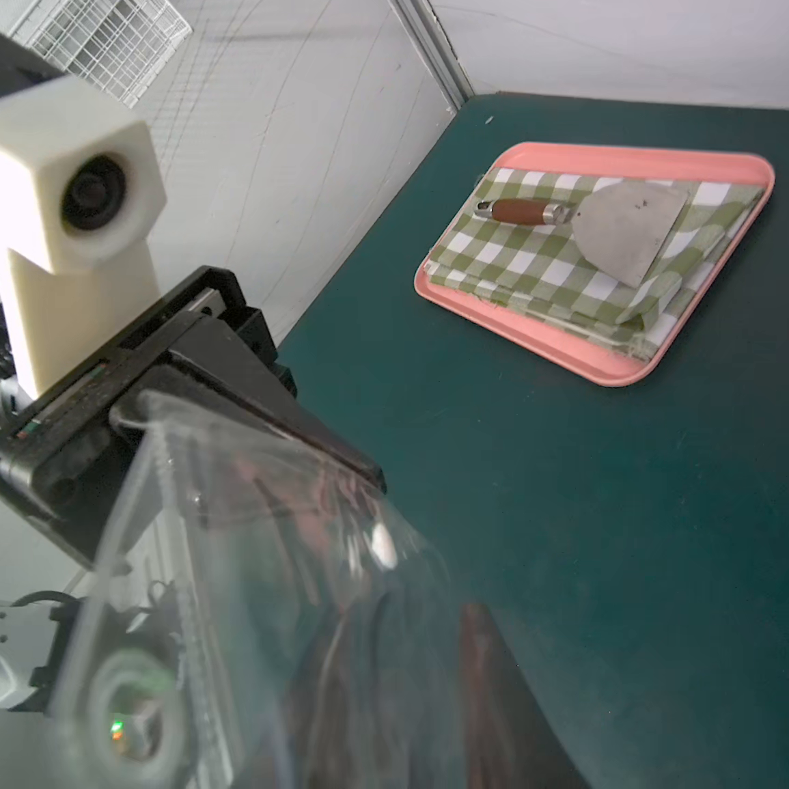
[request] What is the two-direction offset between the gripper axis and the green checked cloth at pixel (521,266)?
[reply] Right: 13.3 centimetres, down: 3.7 centimetres.
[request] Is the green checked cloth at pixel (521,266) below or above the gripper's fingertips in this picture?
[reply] Above.
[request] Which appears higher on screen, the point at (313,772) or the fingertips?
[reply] The fingertips.
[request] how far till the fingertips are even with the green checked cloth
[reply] 42.1 centimetres.
